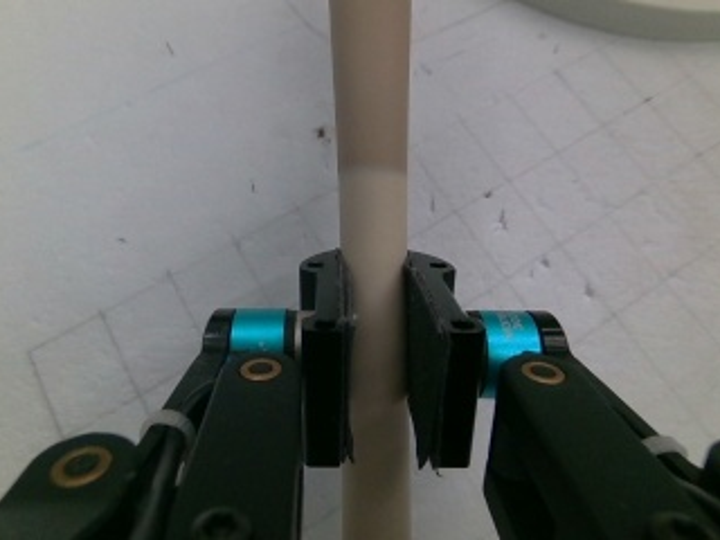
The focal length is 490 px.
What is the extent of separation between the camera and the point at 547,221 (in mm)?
147

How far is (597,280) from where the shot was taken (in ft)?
0.469

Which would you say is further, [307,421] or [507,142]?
[507,142]

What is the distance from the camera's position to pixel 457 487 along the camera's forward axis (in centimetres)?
11.8

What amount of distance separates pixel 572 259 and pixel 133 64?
0.482 feet

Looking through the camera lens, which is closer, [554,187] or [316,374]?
[316,374]

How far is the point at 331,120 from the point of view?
0.151 m

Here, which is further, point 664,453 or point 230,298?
point 230,298

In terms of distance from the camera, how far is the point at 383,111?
0.293ft

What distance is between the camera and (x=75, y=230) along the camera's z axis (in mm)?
131

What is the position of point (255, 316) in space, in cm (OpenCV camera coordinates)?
(-1.9, 0.8, 8.6)

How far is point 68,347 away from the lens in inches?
4.76

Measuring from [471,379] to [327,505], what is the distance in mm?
43

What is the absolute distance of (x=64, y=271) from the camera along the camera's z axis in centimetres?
12.7

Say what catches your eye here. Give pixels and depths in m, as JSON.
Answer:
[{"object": "pale handle", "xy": [372, 169], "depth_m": 0.093}]

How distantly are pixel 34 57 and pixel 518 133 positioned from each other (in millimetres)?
155

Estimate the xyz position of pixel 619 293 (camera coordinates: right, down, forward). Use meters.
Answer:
(0.073, 0.007, 0.142)

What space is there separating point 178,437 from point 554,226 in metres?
0.121
